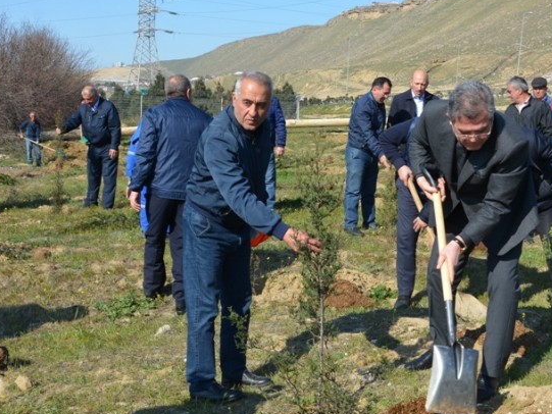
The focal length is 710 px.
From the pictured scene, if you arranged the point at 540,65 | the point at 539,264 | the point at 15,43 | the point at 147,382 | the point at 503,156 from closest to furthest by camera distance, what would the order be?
the point at 503,156
the point at 147,382
the point at 539,264
the point at 15,43
the point at 540,65

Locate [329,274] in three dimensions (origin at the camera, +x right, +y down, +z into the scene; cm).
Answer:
(31, 40, 419)

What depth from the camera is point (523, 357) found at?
16.9 feet

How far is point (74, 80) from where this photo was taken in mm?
36391

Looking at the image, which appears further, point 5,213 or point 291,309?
point 5,213

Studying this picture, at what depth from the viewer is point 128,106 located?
120 feet

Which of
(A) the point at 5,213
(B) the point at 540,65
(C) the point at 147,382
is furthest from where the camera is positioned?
(B) the point at 540,65

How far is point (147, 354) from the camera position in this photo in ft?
18.9

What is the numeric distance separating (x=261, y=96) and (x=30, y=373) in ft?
9.35

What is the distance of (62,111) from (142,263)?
26705mm

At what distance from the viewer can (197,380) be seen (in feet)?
15.4

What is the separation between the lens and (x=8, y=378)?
5.28 m

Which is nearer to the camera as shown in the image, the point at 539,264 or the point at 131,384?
the point at 131,384

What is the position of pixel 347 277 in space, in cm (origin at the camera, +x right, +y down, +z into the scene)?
(73, 73, 724)

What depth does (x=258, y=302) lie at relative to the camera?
695 cm

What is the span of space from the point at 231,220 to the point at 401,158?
220 cm

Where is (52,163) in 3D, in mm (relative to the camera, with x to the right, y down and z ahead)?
(-6075, -1163, 20463)

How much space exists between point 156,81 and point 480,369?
3487 centimetres

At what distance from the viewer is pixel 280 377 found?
16.5 feet

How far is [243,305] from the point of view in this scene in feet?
15.8

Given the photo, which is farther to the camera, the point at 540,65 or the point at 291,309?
the point at 540,65

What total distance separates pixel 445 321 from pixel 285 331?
1.81 metres

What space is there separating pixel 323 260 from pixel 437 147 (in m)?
1.05
